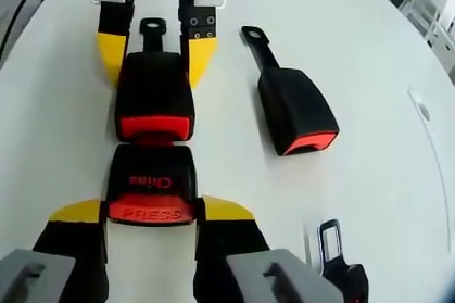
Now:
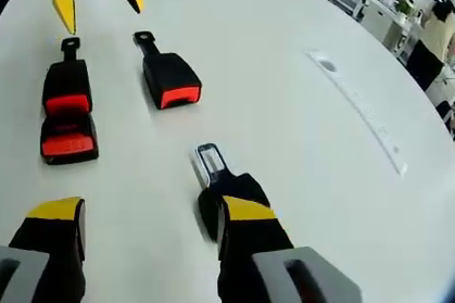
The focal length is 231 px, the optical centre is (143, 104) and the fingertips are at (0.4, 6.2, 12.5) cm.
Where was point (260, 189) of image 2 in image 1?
[367, 287]
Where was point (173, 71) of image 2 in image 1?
[304, 101]
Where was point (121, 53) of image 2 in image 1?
[224, 53]
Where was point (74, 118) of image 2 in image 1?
[166, 164]
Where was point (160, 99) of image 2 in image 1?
[287, 142]
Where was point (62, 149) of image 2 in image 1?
[146, 215]
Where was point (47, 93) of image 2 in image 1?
[123, 102]
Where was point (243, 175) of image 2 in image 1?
[356, 267]
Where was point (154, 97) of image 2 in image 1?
[275, 133]
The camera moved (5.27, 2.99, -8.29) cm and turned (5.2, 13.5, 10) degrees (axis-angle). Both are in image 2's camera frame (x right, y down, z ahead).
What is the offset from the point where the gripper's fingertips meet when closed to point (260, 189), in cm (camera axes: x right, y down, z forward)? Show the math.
In image 1: (367, 287)
Lens distortion: too large to triangulate
Depth by eye ≈ 15.4 cm
Right of the camera ≈ 9.1 cm
Down from the camera ≈ 6.6 cm
Offset = (right, down, depth) - fingertips = (9.1, 6.6, 15.4) - (0.4, 6.2, 12.5) = (8.7, 0.4, 2.9) cm
Between the fingers? no
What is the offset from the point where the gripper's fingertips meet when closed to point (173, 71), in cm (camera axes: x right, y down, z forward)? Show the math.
In image 1: (304, 101)
Lens distortion: too large to triangulate
Depth by eye ≈ 24.8 cm
Right of the camera = (x - centre x) * depth / focal length = (173 - 143) * 24.8 / 231 = 3.2 cm
Down from the camera = (y - centre y) * depth / focal length = (71 - 104) * 24.8 / 231 = -3.5 cm
Offset = (right, down, depth) - fingertips = (3.2, -3.5, 24.8) - (0.4, 6.2, 12.5) = (2.8, -9.7, 12.3) cm
Between the fingers? no
